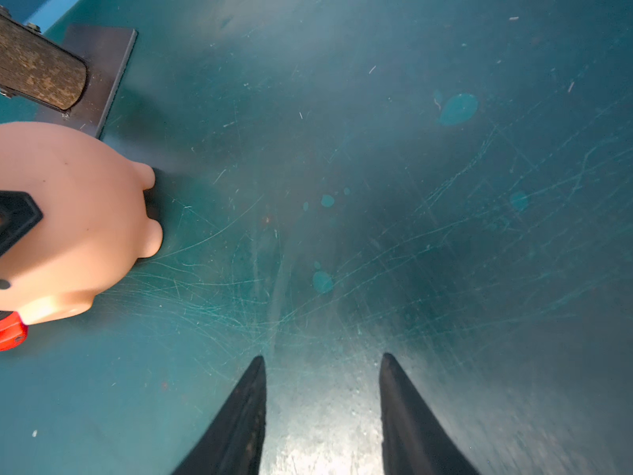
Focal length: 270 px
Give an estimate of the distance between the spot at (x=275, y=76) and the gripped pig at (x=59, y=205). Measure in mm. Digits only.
155

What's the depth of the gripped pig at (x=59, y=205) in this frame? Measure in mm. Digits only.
146

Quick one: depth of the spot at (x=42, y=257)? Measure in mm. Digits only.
146

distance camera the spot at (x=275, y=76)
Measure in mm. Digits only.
194

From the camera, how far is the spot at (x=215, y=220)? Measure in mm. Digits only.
198

